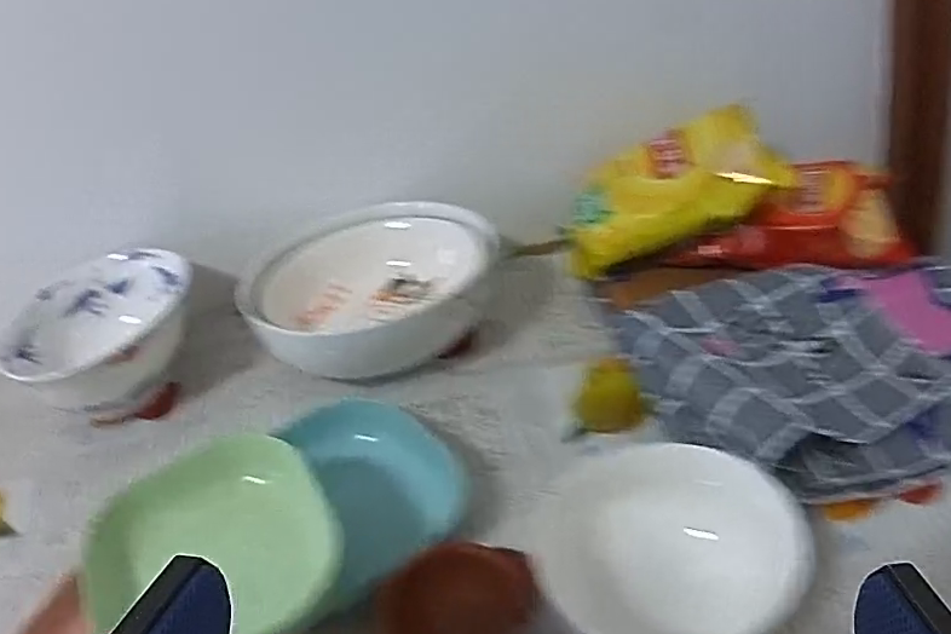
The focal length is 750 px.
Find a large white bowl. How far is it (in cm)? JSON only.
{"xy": [673, 553], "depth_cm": 37.5}
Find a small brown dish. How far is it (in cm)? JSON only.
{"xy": [457, 601], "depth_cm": 35.8}
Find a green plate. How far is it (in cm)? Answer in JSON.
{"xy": [242, 503], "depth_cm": 38.3}
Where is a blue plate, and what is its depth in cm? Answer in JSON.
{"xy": [397, 488], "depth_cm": 43.3}
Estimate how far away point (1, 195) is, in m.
0.526
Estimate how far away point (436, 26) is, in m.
0.556
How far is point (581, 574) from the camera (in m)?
0.352
